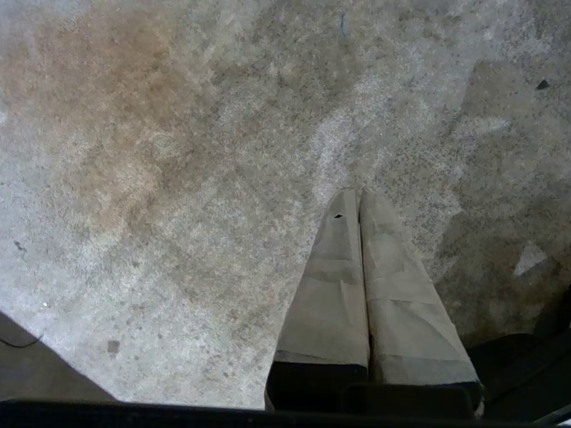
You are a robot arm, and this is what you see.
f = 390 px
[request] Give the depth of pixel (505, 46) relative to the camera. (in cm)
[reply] 42.9 centimetres.
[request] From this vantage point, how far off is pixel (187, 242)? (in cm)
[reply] 53.1 centimetres.
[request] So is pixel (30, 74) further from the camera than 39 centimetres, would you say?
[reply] Yes.
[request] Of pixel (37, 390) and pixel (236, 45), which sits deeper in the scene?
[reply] Pixel (37, 390).
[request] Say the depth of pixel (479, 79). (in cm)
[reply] 44.1 centimetres.
